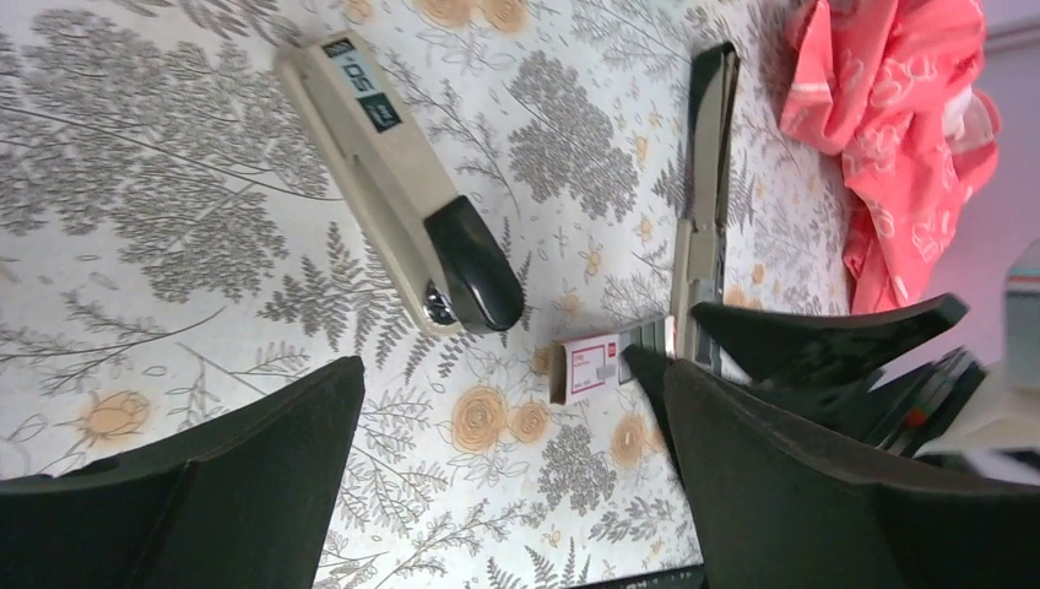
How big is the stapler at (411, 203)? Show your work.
True span ≈ 13.7 cm
Opposite edges: (321, 42), (484, 332)
Apparent span = sqrt((484 - 321)^2 + (332 - 42)^2) = 333 px
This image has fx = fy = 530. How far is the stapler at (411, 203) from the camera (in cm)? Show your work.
Depth = focal length * true span / apparent span = 530 * 13.7 / 333 = 21.8 cm
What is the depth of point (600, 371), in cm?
35.2
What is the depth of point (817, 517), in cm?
7.4
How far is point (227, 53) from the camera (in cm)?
21.5
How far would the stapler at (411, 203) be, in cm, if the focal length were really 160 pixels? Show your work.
Depth = focal length * true span / apparent span = 160 * 13.7 / 333 = 6.6 cm
